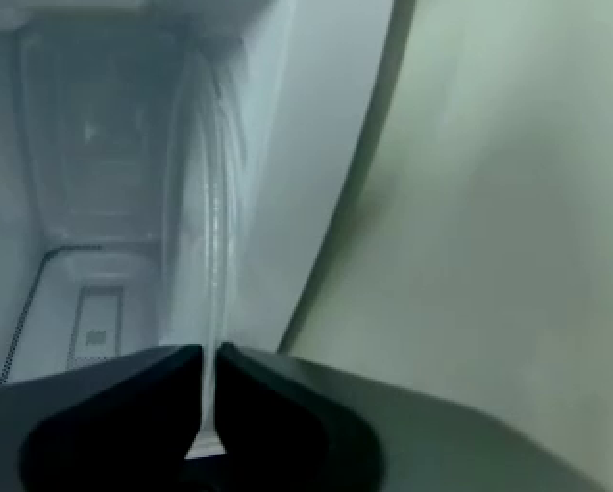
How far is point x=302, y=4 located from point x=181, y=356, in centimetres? 10.9 centimetres
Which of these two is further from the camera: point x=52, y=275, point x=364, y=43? Point x=52, y=275
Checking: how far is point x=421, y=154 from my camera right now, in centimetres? 9.1 centimetres
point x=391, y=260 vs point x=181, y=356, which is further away Point x=391, y=260
